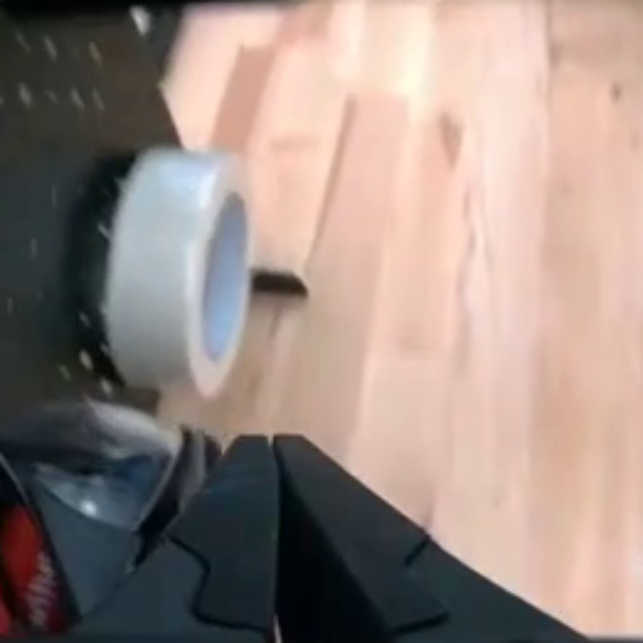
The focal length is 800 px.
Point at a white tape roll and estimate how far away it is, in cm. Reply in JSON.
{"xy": [173, 294], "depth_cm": 32.5}
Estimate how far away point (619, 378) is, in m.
0.408
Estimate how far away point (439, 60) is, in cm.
54.6
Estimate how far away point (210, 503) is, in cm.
8.2
